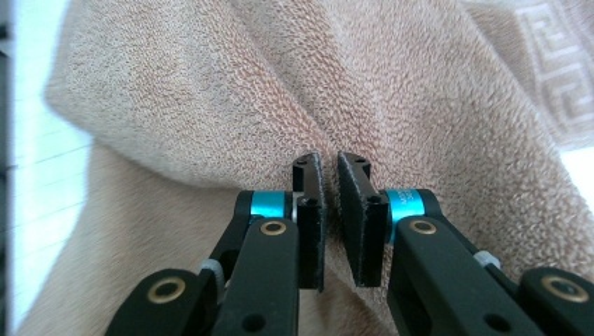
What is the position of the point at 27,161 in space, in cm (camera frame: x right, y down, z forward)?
(-16.6, -0.4, 18.6)

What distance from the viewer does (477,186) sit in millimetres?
110

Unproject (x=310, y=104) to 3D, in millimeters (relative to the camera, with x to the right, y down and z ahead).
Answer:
(6, -28, 134)

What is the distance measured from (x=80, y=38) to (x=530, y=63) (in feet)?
0.952

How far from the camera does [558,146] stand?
0.194m

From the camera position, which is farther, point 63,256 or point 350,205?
point 63,256

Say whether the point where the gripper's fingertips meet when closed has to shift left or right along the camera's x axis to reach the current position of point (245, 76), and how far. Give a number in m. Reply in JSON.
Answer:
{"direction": "left", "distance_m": 0.031}

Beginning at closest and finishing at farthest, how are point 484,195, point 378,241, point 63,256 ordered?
point 378,241
point 484,195
point 63,256

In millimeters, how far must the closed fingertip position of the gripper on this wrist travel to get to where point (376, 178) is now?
27

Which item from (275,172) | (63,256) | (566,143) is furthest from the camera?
(566,143)

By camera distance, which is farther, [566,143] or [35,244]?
[566,143]

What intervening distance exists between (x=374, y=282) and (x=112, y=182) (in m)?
0.159

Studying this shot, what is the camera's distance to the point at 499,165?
10.3cm

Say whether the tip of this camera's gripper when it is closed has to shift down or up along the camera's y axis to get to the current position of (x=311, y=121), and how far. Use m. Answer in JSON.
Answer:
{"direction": "up", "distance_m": 0.026}

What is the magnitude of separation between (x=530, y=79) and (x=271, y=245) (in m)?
0.243

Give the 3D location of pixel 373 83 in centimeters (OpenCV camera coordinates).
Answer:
(3.6, -4.0, 14.4)

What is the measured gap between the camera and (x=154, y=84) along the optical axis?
149mm

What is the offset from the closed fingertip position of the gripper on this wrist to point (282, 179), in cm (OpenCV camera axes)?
(-1.5, -0.1, 1.4)

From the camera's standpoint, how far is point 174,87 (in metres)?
0.149

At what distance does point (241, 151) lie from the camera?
13.3 centimetres

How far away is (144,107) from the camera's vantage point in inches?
5.87

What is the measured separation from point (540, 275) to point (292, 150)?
0.086 m

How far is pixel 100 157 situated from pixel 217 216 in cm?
8.5

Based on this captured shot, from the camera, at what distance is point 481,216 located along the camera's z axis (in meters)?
0.107

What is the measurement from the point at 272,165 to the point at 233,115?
0.030m

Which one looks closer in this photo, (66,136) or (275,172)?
(275,172)

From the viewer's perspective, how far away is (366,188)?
3.31 inches
